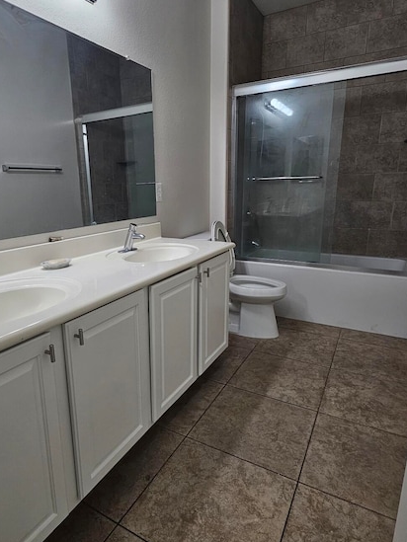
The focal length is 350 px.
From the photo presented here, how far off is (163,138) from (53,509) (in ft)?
6.57

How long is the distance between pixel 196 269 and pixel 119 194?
2.11ft

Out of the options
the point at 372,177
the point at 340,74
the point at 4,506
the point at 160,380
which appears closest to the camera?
the point at 4,506

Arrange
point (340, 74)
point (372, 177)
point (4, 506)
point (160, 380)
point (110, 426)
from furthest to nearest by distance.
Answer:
point (372, 177), point (340, 74), point (160, 380), point (110, 426), point (4, 506)

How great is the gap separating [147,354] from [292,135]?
2.59 m

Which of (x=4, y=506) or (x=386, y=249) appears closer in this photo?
(x=4, y=506)

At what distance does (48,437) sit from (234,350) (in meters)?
1.64

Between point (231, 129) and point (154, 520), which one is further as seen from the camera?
point (231, 129)

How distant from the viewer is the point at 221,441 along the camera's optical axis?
1584 mm

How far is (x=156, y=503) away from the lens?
1.26 meters

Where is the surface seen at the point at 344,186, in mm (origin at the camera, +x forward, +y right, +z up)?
(3350, 1240, 765)

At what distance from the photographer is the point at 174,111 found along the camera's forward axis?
232 cm

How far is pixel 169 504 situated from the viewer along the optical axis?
126cm

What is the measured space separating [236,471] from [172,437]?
317 millimetres

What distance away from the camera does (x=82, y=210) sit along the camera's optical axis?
5.35 ft

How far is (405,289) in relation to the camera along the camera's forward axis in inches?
104

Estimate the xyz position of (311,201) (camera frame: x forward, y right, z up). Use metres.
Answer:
(3.28, 0.94, 0.62)

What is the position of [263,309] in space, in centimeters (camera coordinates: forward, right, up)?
(262, 41, -28)

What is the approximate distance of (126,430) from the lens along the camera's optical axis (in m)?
1.25

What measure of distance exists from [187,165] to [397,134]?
6.02 feet

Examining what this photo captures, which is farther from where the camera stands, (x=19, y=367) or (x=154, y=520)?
(x=154, y=520)

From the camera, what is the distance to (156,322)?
1362mm

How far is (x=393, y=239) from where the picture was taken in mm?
3247
